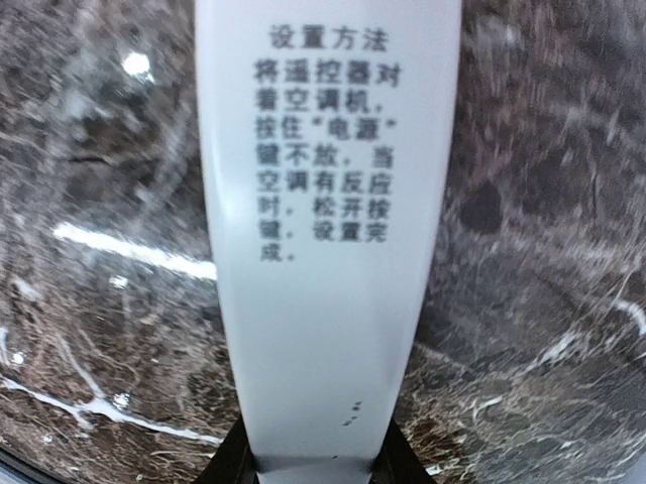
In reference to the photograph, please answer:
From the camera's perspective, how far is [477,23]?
0.259ft

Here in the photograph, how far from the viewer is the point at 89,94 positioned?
0.086m

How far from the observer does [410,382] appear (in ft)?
0.398

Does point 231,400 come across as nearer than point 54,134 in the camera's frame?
No

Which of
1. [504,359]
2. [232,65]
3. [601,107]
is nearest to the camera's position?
[232,65]

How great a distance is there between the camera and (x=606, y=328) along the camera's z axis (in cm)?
11.6

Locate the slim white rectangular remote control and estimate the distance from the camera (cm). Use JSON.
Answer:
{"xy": [326, 251], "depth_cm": 4.1}

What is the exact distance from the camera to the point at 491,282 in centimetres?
10.7

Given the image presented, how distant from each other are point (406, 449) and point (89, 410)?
0.491 ft

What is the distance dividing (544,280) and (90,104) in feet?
0.544

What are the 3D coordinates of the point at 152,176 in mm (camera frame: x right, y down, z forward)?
(-48, -20, 95)

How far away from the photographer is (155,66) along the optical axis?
0.084 m

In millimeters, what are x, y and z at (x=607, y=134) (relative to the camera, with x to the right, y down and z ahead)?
(105, -39, 88)

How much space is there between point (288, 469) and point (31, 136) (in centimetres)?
13.0

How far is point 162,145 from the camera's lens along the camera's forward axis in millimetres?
92

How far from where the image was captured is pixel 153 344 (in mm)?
116

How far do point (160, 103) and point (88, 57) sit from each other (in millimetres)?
32

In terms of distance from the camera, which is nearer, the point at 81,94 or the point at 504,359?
the point at 81,94
